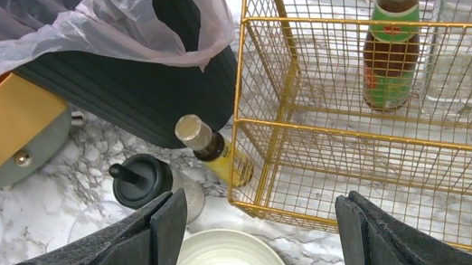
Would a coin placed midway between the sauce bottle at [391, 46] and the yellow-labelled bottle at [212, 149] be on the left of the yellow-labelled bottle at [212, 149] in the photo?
no
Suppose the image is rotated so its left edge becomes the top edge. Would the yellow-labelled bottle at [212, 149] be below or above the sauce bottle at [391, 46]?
above
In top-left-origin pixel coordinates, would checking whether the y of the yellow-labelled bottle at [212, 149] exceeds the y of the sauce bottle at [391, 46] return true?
yes
